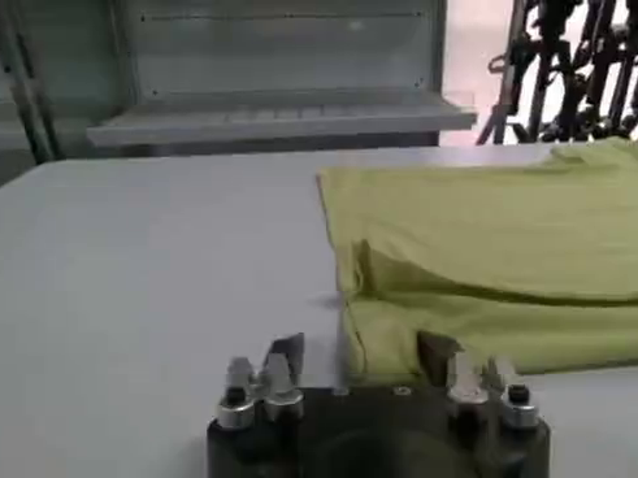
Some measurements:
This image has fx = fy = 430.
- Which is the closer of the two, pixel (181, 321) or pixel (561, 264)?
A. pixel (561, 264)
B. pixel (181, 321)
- B.
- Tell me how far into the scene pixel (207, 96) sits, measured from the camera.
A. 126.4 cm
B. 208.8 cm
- A.
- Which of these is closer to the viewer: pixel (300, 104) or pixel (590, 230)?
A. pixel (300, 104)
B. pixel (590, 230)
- B.
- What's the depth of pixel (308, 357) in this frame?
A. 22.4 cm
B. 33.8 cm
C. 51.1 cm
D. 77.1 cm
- A.
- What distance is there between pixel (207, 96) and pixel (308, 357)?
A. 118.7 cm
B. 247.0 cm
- A.
